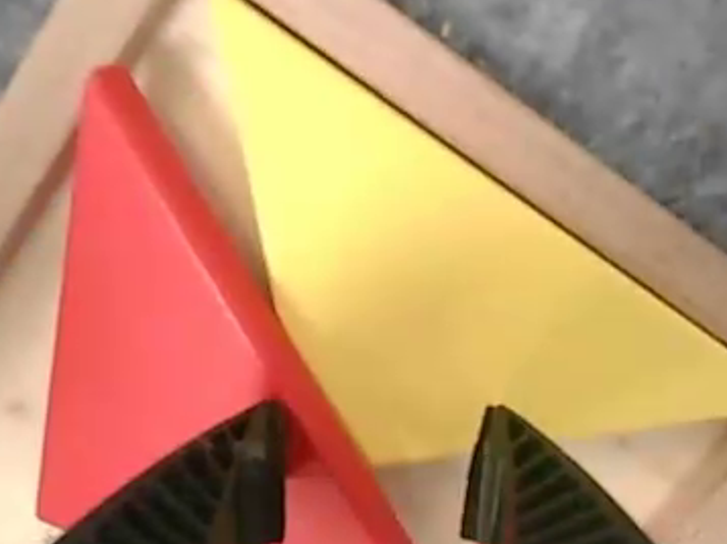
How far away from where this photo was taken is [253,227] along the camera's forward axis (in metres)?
0.133

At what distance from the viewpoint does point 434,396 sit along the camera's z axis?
132 mm

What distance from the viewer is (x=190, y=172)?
0.131 m

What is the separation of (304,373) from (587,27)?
0.061 meters

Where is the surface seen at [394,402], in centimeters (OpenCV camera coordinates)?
(0.4, 1.9, 13.3)

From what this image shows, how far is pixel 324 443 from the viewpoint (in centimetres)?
12.9

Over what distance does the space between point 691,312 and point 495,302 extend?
2.7 cm

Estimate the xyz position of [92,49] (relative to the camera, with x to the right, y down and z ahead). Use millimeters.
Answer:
(-35, -29, 120)

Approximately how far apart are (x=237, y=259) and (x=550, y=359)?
0.046 metres

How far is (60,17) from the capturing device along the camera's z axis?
119 millimetres

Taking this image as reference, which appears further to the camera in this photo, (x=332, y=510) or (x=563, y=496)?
(x=332, y=510)

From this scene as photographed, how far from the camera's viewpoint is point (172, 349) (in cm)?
12.9

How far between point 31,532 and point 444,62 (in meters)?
0.098

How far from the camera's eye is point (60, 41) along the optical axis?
0.393 feet

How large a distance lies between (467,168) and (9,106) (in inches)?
2.43

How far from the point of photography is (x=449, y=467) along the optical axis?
14.4cm

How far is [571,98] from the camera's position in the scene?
0.425ft

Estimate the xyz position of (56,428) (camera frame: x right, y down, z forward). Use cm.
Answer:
(-4.6, 2.3, 13.7)
